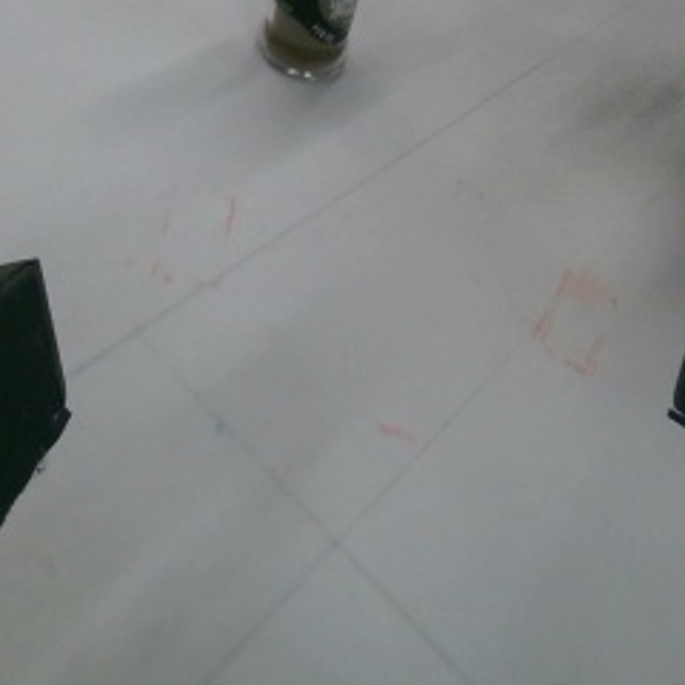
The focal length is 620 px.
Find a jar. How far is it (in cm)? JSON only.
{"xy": [306, 35], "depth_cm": 26.6}
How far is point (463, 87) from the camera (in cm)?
30.6
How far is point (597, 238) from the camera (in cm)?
27.5
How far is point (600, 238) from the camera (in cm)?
27.6
